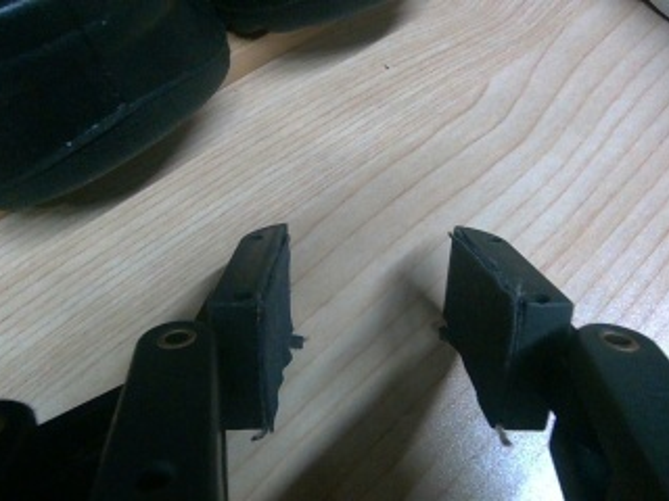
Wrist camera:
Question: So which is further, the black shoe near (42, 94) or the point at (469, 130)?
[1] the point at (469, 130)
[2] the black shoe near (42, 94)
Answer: 1

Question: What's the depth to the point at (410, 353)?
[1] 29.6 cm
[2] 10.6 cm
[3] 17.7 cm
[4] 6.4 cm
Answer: 2

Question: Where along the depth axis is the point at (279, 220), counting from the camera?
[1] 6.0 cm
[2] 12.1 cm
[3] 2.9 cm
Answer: 2

